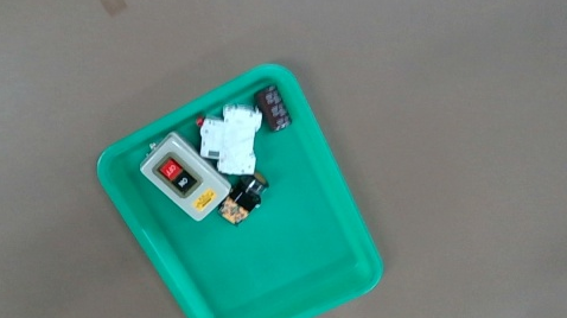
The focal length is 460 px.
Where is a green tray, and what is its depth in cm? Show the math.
Pixel: (248, 281)
Edges: (151, 259), (337, 167)
Apparent span = √((337 - 151)² + (259 - 167)²) = 208 px
True span ≈ 26.4 cm
Depth = focal length · true span / apparent span = 460 · 26.4 / 208 = 58.4 cm
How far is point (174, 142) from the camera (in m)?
0.529
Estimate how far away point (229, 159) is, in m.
0.546
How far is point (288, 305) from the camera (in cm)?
63.8
